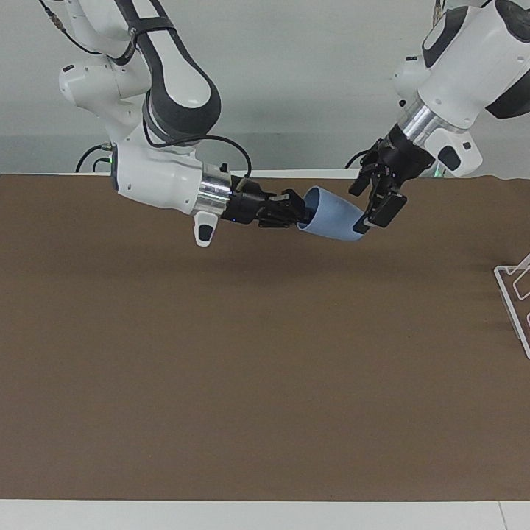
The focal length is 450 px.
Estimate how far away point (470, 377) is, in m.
0.91
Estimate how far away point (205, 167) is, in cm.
70.4
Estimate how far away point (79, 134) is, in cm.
185.6
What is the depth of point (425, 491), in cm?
79.0
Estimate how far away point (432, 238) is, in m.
1.12
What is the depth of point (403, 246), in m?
1.11
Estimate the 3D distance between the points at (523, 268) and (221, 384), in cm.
73.5
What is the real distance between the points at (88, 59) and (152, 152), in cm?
57.0
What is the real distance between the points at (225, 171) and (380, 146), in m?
0.24
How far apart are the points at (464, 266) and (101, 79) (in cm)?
96.8
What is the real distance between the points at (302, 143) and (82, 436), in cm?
147.0
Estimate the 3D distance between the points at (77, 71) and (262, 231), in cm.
57.3
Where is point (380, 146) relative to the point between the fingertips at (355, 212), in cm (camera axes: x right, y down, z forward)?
2.0, -8.6, -9.3
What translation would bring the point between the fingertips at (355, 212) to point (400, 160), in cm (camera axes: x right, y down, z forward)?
4.2, -5.8, -11.9
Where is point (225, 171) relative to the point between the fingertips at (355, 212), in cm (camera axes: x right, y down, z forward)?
-21.2, -6.1, -3.1
